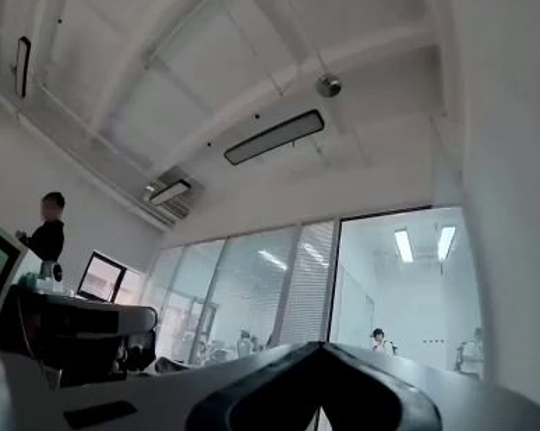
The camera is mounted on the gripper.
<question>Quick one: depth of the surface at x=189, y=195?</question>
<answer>4.8 m</answer>
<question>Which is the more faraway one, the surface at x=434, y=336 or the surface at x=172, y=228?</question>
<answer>the surface at x=172, y=228</answer>
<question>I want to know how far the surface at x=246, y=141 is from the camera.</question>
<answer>2.2 m</answer>
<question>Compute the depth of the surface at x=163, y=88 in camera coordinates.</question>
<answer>2.7 m</answer>
